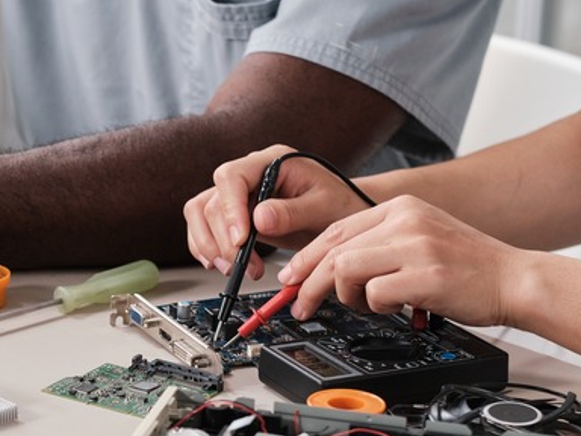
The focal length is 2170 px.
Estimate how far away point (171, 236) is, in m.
1.572
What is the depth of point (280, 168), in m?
1.464
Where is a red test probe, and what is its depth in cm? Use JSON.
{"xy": [264, 314], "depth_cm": 137.1}
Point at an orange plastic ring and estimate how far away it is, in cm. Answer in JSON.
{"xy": [347, 400], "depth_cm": 127.8}
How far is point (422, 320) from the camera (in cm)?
136.2
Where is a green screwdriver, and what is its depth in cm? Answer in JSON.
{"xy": [88, 291], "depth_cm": 148.1}
